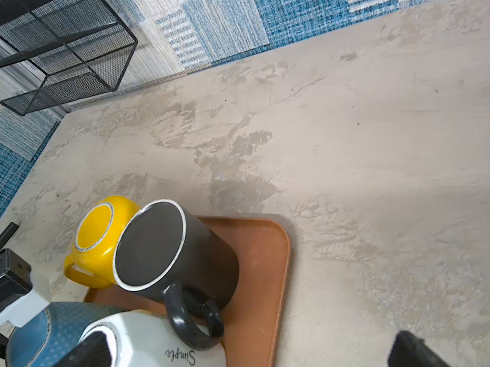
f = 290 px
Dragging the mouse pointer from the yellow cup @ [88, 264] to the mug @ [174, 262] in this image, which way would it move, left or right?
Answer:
right
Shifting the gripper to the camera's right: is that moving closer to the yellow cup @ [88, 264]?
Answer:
no
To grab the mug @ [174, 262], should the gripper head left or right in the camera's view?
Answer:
left
